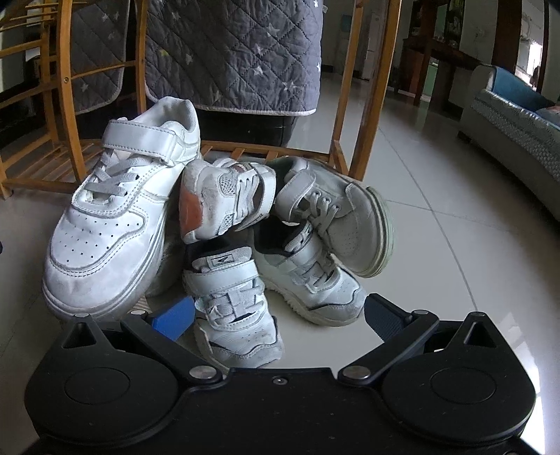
> The spot at (261, 240) is it farther from camera than the spot at (261, 352)? Yes or no?
Yes.
> Tell me how far into the scene the spot at (486, 166) sits, measured from the camera.
89.2 cm.
> Between the spot at (486, 166) and the spot at (242, 35), how far is it?
111.3 cm.
> Distance from camera: which is greater, the spot at (242, 35) or the spot at (381, 435)?
The spot at (242, 35).
> Straight-line distance, the spot at (439, 59) to the spot at (261, 240)?
309.2 cm.
> am i right that the spot at (441, 309) is further from camera than the spot at (439, 59)
Yes or no?
No.
